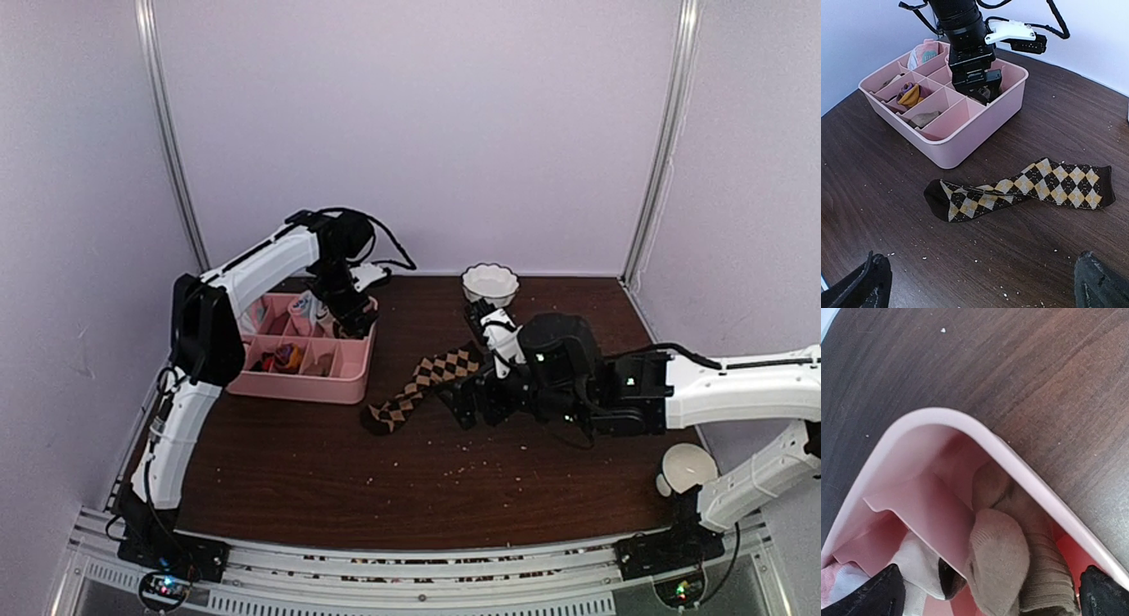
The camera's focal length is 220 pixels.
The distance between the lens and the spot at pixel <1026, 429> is 14.7 centimetres.
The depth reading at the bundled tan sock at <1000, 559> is 8.1 centimetres.
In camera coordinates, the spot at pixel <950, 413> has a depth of 7.0 centimetres.
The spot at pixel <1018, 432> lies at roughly 14.9 centimetres from the camera.
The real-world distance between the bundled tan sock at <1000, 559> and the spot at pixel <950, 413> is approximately 5.9 centimetres.
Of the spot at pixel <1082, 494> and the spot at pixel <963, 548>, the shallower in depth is the spot at pixel <963, 548>.
